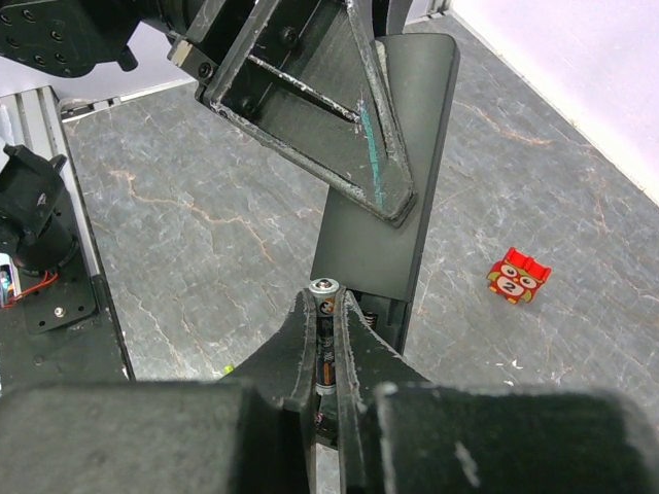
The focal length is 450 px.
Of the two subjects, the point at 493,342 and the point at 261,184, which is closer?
the point at 493,342

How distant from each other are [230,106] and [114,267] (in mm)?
425

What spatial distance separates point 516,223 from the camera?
0.588 m

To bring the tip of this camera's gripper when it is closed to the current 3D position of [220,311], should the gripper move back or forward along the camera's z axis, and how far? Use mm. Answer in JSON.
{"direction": "forward", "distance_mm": 353}

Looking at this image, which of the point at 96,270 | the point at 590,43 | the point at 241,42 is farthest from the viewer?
the point at 590,43

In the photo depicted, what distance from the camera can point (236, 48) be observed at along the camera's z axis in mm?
164

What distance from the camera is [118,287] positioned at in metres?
0.511

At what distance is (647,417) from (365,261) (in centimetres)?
48.2

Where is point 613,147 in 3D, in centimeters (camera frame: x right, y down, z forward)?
(42.9, -15.0, 66.5)

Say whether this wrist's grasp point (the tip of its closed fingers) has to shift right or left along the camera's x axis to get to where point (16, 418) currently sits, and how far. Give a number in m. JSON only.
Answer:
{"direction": "left", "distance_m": 0.022}

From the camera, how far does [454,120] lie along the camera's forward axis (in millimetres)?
686

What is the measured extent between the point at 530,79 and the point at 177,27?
700mm

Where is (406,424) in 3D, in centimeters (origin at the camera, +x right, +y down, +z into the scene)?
(0.6, 1.3, 3.2)

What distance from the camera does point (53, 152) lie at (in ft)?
2.027

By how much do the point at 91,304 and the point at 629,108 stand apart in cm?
76.0

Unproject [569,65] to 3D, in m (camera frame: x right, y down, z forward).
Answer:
(0.380, -0.287, 0.696)

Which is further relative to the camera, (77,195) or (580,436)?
(77,195)

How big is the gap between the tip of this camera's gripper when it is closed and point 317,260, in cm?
2.0

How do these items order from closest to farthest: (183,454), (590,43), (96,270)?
1. (183,454)
2. (96,270)
3. (590,43)

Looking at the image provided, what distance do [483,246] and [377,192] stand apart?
45.5 centimetres

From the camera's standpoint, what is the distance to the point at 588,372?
0.486 meters

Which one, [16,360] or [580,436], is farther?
[16,360]

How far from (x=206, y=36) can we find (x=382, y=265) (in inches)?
4.17

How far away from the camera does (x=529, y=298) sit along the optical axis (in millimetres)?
500

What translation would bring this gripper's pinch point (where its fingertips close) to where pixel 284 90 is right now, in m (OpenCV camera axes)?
(-0.016, -0.077, 0.020)

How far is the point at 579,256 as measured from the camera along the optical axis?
0.566 metres

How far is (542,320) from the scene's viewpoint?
51.6 cm
